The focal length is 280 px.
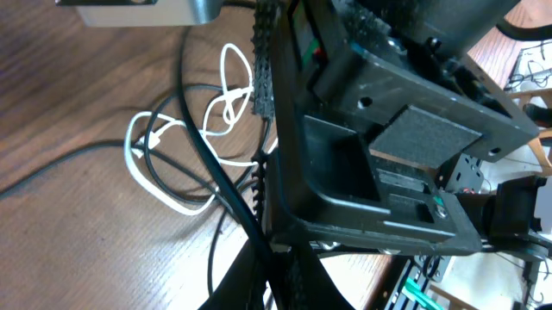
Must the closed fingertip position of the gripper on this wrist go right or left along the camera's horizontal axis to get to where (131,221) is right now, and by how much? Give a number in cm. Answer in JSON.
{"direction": "left", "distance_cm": 13.8}

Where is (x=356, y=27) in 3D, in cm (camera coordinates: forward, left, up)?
(6.1, -1.7, 2.8)

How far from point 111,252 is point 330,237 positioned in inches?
10.38

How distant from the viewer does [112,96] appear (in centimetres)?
26.7

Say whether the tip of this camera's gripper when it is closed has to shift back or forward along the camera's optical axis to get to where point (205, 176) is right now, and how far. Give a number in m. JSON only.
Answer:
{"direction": "forward", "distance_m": 0.202}

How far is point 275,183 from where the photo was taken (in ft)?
0.209

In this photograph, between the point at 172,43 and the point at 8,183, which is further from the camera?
the point at 172,43

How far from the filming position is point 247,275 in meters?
0.068

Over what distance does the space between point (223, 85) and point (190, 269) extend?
198mm

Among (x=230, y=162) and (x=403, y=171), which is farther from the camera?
(x=230, y=162)

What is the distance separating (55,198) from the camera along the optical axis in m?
0.241

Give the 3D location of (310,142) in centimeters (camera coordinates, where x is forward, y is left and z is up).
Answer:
(6.3, -0.7, 0.3)

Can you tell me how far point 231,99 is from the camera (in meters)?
0.317

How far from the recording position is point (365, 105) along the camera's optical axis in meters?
0.063

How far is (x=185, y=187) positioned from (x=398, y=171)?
250mm

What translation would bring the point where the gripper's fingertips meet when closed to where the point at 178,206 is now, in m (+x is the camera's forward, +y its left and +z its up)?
(0.188, 0.100, -0.018)

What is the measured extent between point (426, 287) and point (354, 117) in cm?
42.2

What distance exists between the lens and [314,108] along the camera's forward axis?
2.58 inches

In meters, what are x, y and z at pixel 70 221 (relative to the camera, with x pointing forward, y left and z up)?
(0.244, 0.183, -0.058)

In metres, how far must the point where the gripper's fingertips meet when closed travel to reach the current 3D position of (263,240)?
0.013

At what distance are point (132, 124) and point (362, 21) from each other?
0.261m

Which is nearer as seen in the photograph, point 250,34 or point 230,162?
point 230,162

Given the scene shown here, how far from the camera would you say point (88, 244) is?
248 millimetres

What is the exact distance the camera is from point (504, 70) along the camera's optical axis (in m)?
0.571

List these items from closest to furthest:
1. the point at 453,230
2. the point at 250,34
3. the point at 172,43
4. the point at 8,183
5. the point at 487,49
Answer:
the point at 453,230 → the point at 8,183 → the point at 172,43 → the point at 250,34 → the point at 487,49

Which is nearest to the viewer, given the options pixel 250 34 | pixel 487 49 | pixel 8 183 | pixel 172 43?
pixel 8 183
